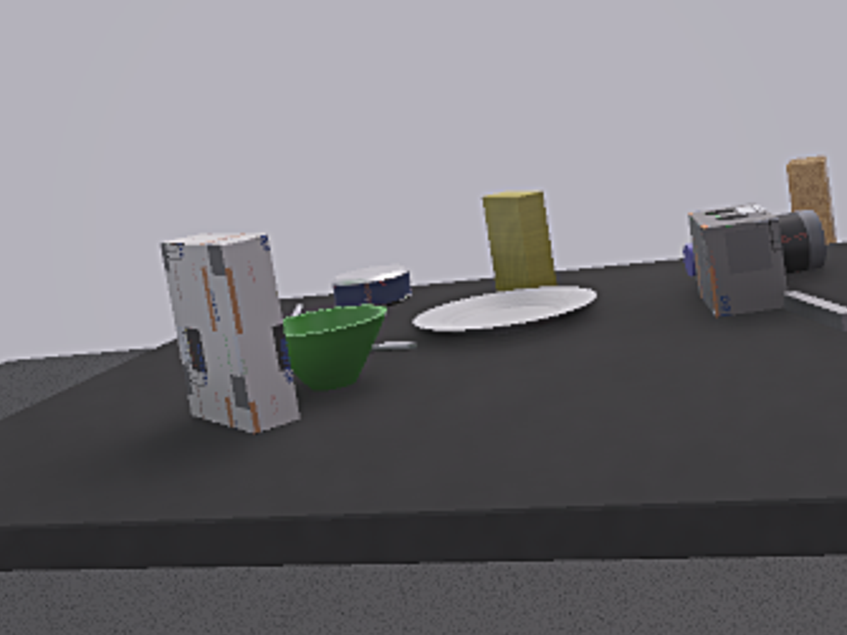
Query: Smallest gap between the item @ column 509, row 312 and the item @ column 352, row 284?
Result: 13 centimeters.
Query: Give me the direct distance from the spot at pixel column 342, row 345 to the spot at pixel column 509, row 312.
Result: 26 centimeters.
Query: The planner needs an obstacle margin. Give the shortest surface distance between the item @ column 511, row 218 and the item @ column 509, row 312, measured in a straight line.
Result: 1 centimeter.
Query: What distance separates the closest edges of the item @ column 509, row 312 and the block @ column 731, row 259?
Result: 9 centimeters.
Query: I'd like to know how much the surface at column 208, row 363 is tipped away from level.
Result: 90°.
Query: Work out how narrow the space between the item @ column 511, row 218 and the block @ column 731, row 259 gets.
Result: 17 centimeters.
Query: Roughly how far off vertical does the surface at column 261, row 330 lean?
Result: 0°.
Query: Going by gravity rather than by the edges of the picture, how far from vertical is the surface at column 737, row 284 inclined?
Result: 0°.
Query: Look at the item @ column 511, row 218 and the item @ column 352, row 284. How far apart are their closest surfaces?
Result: 11 centimeters.
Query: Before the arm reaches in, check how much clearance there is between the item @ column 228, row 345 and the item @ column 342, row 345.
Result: 2 centimeters.
